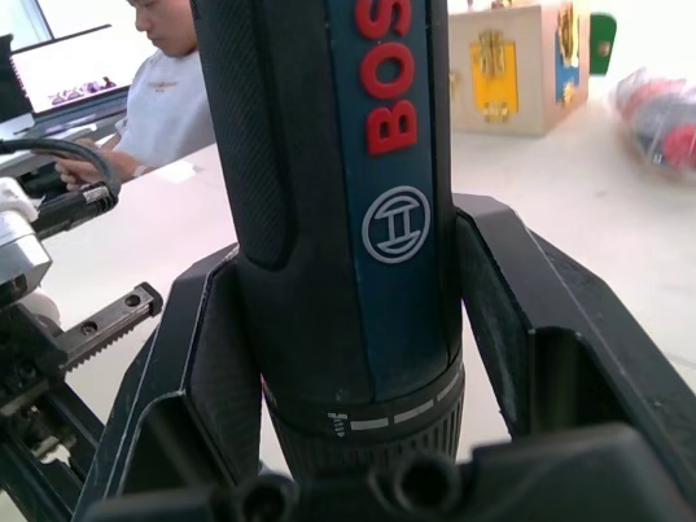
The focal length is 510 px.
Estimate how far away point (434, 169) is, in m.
0.072
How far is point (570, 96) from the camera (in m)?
0.532
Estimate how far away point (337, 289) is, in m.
0.074
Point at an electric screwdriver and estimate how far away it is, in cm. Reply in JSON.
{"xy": [322, 12], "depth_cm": 6.1}
